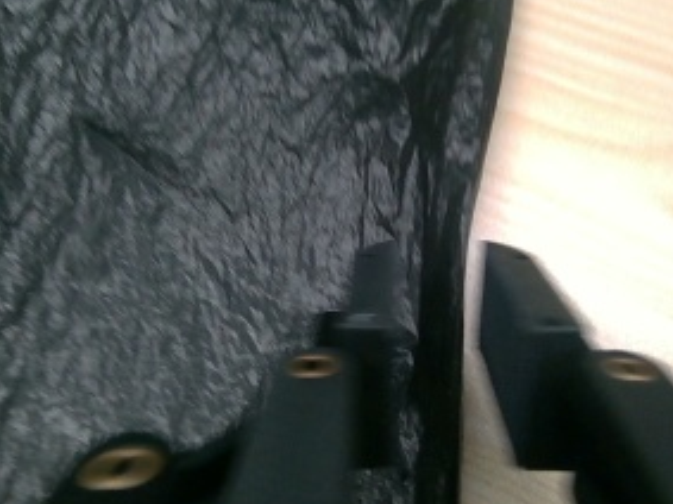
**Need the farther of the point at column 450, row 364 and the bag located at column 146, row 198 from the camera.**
Looks like the bag located at column 146, row 198.

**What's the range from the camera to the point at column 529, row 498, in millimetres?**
About 107 millimetres from the camera.

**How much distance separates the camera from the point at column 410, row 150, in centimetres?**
14.1 centimetres or so.

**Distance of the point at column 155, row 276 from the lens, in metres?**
Roughly 0.135 metres from the viewpoint.

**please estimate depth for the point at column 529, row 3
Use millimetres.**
I'd say 162 millimetres.

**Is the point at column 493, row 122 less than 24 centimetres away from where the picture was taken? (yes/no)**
yes

